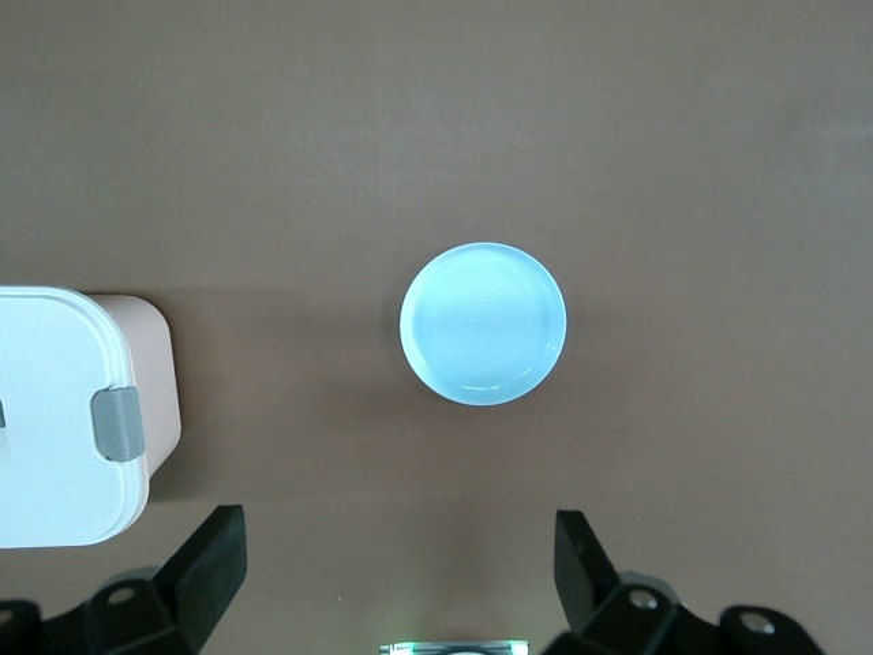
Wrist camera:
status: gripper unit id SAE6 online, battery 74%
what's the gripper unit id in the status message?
the gripper unit id is SAE6.

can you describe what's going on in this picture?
a light blue round dish sits on a plain brownish-grey surface, with a white lidded container that has a grey clip partly in view on the left. two black gripper fingers reach in from the bottom edge, and they aren't holding either item.

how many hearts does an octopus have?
three hearts

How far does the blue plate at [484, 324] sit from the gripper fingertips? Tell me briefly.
Approximately 17.4 inches.

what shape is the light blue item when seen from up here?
round, like a circle

